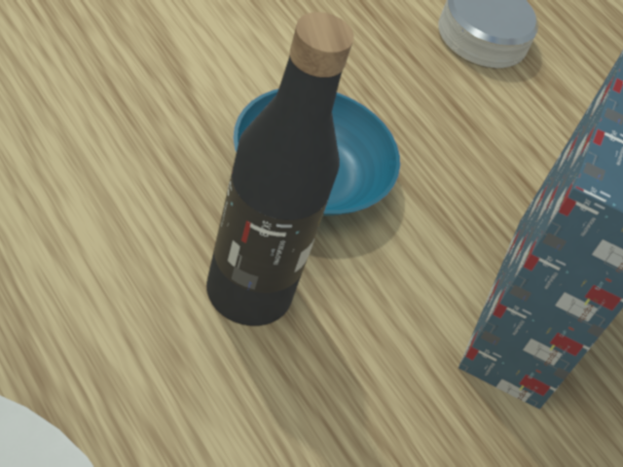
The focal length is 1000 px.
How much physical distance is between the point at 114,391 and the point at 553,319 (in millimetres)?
272

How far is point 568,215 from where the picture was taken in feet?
1.79

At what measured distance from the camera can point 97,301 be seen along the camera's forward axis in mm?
650

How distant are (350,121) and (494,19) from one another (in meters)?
0.19

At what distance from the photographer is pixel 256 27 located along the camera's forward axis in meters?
0.85

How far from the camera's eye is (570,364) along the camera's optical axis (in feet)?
2.06

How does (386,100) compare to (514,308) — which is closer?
(514,308)

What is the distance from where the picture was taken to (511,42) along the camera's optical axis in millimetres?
859

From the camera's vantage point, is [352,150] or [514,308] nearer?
[514,308]

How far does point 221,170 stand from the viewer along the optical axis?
74.2cm

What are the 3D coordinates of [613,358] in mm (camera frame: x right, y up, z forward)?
(217, -90, 712)

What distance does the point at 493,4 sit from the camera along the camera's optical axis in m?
0.88

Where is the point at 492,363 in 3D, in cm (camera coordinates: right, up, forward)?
(12.0, -8.6, 65.9)

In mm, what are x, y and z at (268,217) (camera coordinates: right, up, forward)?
(-25, 9, 575)

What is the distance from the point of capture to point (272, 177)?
0.55 metres

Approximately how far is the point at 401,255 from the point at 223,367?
0.546 ft

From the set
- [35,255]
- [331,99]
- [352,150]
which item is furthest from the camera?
[352,150]

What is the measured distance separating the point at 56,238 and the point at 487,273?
0.31 m

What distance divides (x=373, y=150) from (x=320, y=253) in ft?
0.34

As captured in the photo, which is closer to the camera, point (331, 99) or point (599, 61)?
point (331, 99)

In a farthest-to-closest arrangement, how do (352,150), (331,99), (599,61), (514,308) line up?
(599,61) → (352,150) → (514,308) → (331,99)

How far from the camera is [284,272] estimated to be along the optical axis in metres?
0.62

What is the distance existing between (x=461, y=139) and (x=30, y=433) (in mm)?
424
